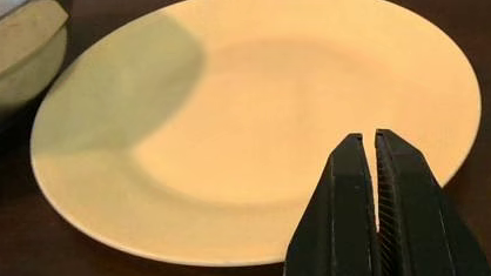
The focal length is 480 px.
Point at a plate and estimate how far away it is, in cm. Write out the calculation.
Pixel: (185, 138)
Opposite edges: (58, 211), (440, 30)
Span in pixels = √((440 - 58)² + (211 - 30)²) = 423 px
Real span ≈ 20.6 cm
Depth = focal length · real span / span in pixels = 480 · 20.6 / 423 = 23.4 cm
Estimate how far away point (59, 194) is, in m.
0.190
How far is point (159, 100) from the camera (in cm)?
25.2
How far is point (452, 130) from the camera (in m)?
0.208
